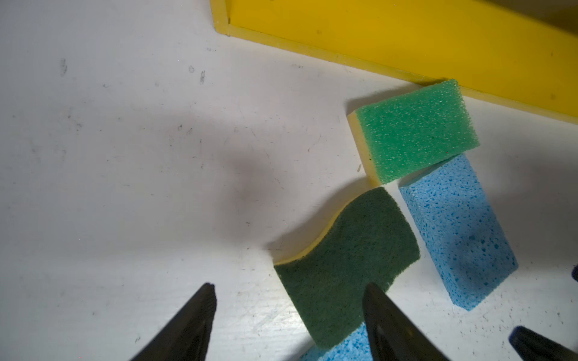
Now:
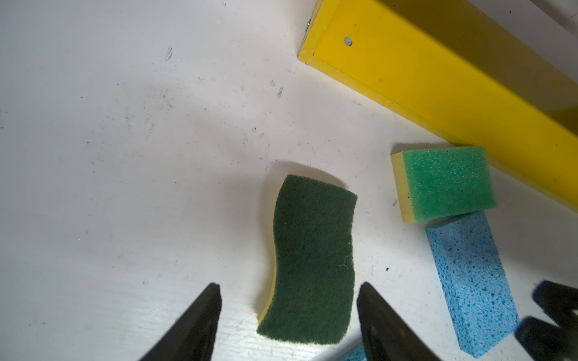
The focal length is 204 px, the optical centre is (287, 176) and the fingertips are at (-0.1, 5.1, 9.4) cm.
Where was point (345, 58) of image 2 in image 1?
[270, 17]
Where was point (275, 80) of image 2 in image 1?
[194, 64]
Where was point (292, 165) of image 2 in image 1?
[231, 156]
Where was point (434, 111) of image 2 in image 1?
[389, 55]
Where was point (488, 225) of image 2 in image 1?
[471, 168]
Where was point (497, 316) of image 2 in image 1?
[489, 263]
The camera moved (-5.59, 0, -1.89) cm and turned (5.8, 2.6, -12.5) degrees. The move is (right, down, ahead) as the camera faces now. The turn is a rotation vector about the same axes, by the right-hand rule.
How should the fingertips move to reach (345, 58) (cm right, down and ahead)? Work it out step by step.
Match in image 1: (270, 17)
Lens distortion: small
Without the rotation = (270, 17) rotated by (-5.8, -2.6, 12.5) degrees = (293, 47)
Shift in x = 293 - 345 = -52 px
Pixels from centre = 293 - 287 = 6 px
Depth = (focal length × move right - pixels from centre × move ahead) / shift = (204 × (-5.59) - 6 × (-1.89)) / (-52) = (-1140.36 - (-11.34)) / (-52) = -1129.02 / (-52) = 21.7 cm
Right of the camera ≈ 6.1 cm
Down from the camera ≈ -11.7 cm
Offset = (right, down, depth) - fingertips = (6.1, -11.7, 21.7) - (-0.1, 5.1, 9.4) = (6.2, -16.8, 12.3) cm
Is that point where the fingertips would close? no
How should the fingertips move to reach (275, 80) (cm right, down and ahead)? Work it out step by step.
Match in image 1: (194, 64)
Lens distortion: small
Without the rotation = (194, 64) rotated by (-5.8, -2.6, 12.5) degrees = (212, 70)
Shift in x = 212 - 275 = -63 px
Pixels from centre = 212 - 287 = -75 px
Depth = (focal length × move right - pixels from centre × move ahead) / shift = (204 × (-5.59) - (-75) × (-1.89)) / (-63) = (-1140.36 - 141.75) / (-63) = -1282.11 / (-63) = 20.4 cm
Right of the camera ≈ -1.2 cm
Down from the camera ≈ -8.9 cm
Offset = (right, down, depth) - fingertips = (-1.2, -8.9, 20.4) - (-0.1, 5.1, 9.4) = (-1.1, -14.0, 11.0) cm
Is that point where the fingertips would close? no
